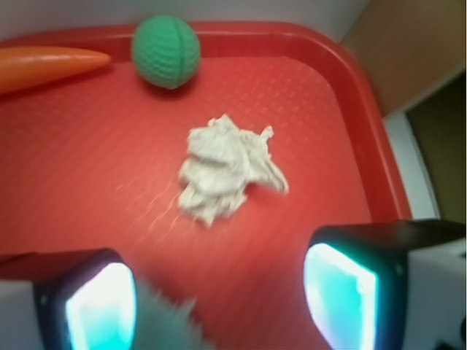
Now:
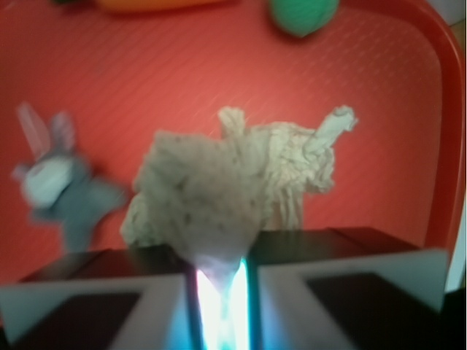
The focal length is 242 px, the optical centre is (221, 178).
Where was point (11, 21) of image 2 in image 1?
out of view
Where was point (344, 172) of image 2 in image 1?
[258, 221]
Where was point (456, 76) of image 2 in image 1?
[350, 92]
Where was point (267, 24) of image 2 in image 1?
[141, 85]
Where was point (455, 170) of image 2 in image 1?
[385, 188]
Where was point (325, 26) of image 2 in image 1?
[201, 78]
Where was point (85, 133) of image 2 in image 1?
out of view
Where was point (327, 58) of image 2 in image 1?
[209, 106]
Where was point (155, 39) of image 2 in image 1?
[22, 118]
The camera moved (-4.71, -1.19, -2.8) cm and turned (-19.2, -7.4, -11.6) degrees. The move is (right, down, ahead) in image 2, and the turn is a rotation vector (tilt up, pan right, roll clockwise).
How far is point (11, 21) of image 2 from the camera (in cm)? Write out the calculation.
In image 1: out of view, so can't triangulate
Depth ≈ 15.4 cm
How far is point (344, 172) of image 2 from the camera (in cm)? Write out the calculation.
In image 1: (258, 221)
Lens distortion: small
Corrected for the turn = (258, 221) rotated by (19.2, 7.4, 11.6) degrees = (289, 150)
Shift in x = 289 − 344 = -55 px
Pixels from centre = 289 − 221 = 68 px
Depth = (focal length × move right − pixels from centre × move ahead) / shift = (242 × (-4.71) − 68 × (-2.8)) / (-55) = (-1139.82 − (-190.4)) / (-55) = -949.42 / (-55) = 17.3 cm
